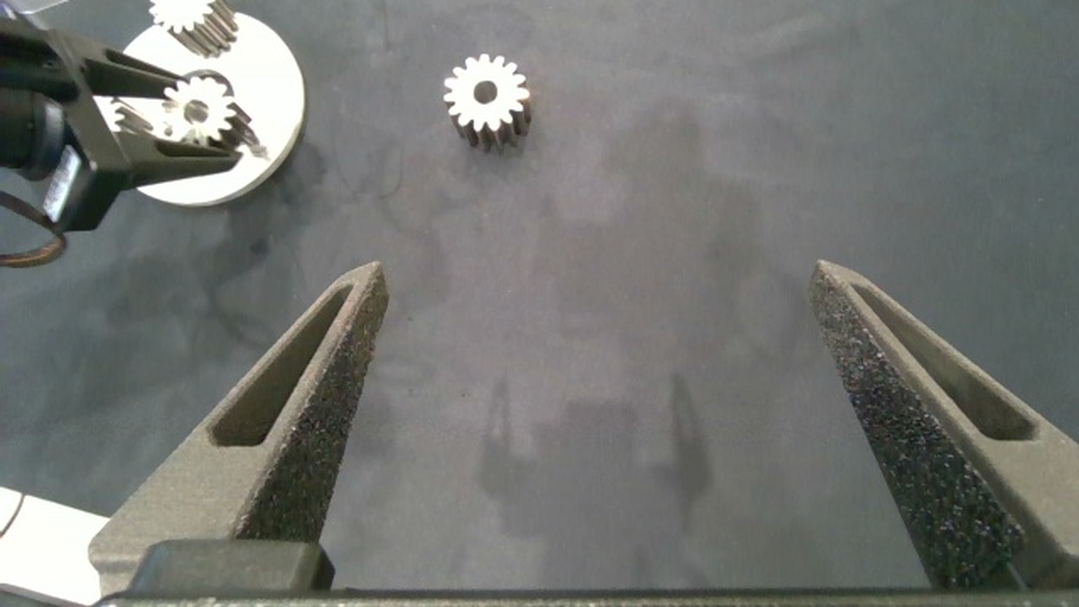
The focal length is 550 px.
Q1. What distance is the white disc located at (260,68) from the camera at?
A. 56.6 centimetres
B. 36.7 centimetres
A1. B

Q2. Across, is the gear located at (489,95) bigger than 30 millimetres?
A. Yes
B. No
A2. A

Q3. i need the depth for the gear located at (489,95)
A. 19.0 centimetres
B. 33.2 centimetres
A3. B

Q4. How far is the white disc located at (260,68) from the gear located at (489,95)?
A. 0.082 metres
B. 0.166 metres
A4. B

